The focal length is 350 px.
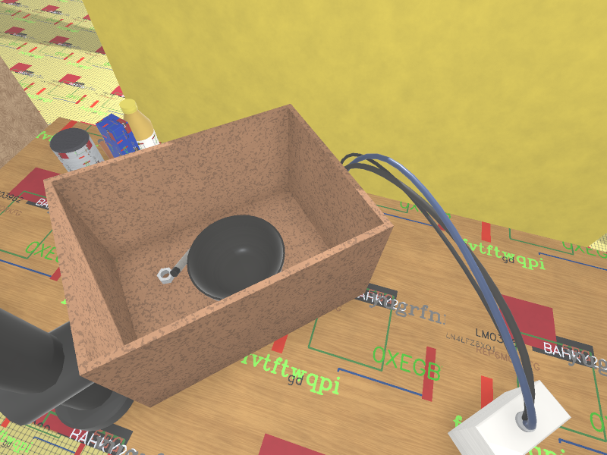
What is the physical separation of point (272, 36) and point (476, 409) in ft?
2.837

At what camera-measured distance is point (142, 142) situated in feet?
2.378

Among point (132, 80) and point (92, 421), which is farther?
point (132, 80)

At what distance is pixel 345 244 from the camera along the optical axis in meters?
0.453

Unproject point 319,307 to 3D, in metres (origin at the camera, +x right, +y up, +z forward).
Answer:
(0.026, -0.133, 0.579)

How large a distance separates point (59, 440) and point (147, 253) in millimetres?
802

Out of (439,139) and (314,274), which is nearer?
(314,274)

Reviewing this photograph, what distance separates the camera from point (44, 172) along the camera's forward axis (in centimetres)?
79.6

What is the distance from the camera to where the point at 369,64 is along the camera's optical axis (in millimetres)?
813

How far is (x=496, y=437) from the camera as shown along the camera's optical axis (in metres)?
0.440

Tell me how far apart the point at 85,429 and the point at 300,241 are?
453 mm

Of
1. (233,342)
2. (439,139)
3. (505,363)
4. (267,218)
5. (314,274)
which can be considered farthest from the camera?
(439,139)

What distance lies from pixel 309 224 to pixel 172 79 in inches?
25.42

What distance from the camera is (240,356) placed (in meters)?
0.565

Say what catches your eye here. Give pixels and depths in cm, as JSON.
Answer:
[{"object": "bowl", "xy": [234, 255], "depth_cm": 60.7}, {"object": "nut", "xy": [162, 273], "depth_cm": 65.0}, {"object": "can", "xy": [75, 149], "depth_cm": 69.2}]

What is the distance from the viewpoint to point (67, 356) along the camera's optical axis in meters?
0.399

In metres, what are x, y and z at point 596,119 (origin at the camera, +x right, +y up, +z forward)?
(0.642, 0.237, 0.762)

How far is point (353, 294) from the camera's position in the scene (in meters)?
0.623
